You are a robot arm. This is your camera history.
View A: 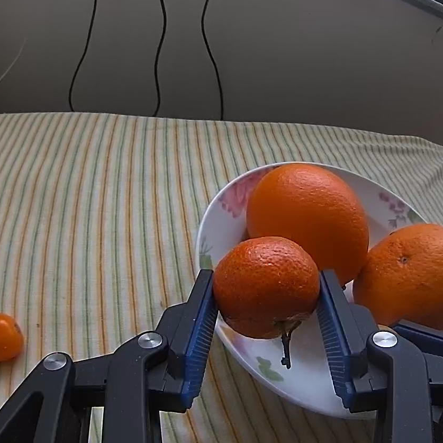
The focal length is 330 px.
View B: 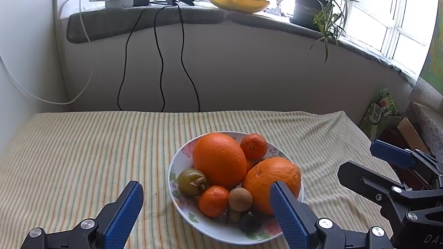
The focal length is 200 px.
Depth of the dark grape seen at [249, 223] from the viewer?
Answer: 19.3 cm
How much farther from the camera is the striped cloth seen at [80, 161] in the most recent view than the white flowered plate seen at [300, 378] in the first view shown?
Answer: 13.4 cm
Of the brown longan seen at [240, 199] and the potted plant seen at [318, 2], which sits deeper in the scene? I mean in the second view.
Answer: the potted plant
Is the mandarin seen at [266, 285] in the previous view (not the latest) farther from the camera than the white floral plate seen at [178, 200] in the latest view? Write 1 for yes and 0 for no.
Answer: 0
